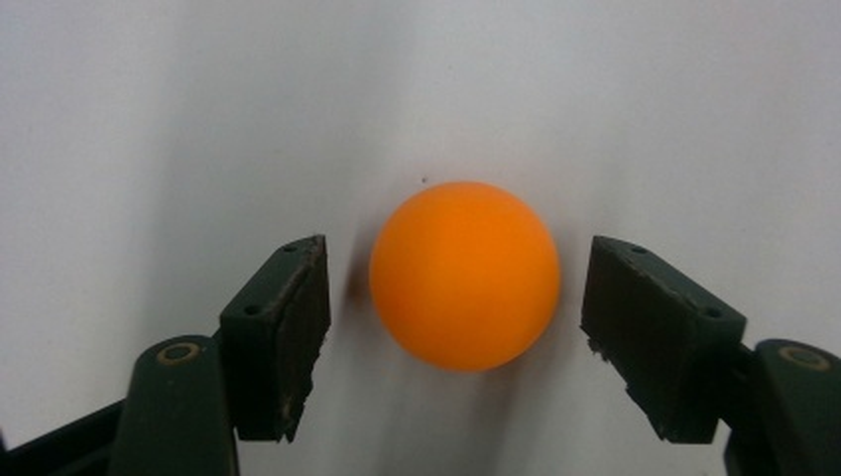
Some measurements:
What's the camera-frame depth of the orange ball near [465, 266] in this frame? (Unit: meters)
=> 0.083 meters
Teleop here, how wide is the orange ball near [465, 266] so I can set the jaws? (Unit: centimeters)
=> 4.1 centimeters
